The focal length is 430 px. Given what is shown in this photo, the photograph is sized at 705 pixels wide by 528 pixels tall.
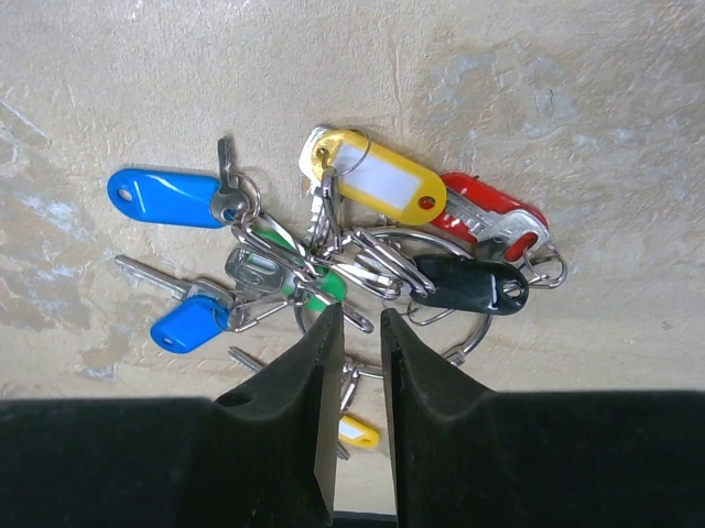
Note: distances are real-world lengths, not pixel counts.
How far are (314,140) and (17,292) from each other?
0.166 meters

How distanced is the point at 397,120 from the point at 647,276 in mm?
116

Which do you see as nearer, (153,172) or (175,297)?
(153,172)

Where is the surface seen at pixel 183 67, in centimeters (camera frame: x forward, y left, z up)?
(13.6, 5.6, 6.4)

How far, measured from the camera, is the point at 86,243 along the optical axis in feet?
0.594

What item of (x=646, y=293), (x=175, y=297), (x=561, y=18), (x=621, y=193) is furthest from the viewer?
(x=175, y=297)

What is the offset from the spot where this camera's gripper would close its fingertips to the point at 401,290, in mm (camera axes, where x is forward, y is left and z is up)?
(19, -17, 8)

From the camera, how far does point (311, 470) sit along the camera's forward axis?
7.2 centimetres

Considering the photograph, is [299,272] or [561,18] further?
[299,272]

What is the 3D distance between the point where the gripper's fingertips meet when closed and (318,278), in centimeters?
3.2

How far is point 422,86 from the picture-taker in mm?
133

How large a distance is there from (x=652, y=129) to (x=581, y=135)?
0.071ft

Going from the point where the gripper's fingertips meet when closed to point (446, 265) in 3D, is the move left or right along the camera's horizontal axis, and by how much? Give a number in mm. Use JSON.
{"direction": "right", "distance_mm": 33}

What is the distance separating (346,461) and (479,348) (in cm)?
12.4

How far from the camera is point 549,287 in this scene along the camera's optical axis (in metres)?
0.174

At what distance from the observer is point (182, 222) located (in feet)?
0.545

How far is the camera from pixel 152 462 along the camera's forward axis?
1.22 inches

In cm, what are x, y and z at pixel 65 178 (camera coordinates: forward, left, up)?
(16.4, 11.3, 3.5)

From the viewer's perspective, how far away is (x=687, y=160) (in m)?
0.140

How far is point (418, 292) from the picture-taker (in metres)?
0.165

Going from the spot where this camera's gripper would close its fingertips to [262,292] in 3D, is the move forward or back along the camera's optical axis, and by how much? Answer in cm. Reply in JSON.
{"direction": "forward", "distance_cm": 3.9}

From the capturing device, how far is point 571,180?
147 millimetres

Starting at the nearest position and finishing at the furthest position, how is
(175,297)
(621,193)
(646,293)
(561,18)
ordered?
(561,18)
(621,193)
(646,293)
(175,297)

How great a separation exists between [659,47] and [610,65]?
0.50 inches

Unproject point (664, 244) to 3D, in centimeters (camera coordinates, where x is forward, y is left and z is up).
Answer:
(15.9, -11.3, 0.9)

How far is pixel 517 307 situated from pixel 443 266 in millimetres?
31

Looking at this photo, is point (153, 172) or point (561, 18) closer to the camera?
point (561, 18)
